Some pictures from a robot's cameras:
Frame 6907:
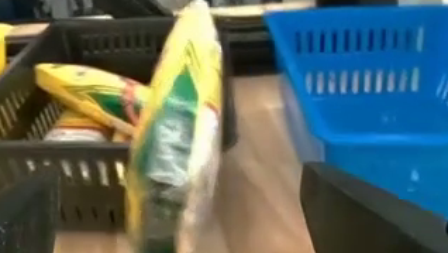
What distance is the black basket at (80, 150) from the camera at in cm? ~16.0 cm
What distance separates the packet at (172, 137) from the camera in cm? ~11.8 cm
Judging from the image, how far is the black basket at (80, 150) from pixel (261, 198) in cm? ~9.2 cm
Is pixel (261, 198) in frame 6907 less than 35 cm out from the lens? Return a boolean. true
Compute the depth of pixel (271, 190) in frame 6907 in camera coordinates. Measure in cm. ~22.3 cm
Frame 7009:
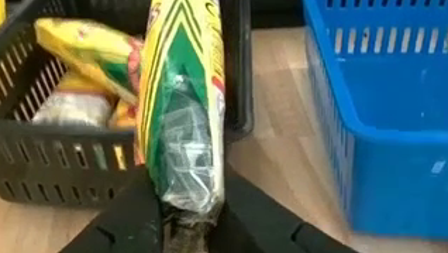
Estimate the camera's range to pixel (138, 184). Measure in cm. ~9.3 cm
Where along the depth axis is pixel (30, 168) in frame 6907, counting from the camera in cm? ~16.5 cm
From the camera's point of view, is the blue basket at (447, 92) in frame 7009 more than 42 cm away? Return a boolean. false
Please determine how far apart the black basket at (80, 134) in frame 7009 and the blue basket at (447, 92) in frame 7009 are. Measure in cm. ~19.0 cm
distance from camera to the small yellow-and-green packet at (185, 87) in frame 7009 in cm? ~9.3 cm
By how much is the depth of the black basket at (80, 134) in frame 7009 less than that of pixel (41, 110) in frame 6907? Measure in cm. 10.0 cm
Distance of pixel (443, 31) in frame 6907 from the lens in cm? ~28.7 cm
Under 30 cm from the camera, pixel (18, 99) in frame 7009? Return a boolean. true
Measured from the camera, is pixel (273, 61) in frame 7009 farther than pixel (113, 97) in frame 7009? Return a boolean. true
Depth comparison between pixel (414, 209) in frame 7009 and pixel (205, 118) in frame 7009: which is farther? pixel (414, 209) in frame 7009
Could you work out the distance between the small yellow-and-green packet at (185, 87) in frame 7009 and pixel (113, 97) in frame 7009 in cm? ~12.2 cm
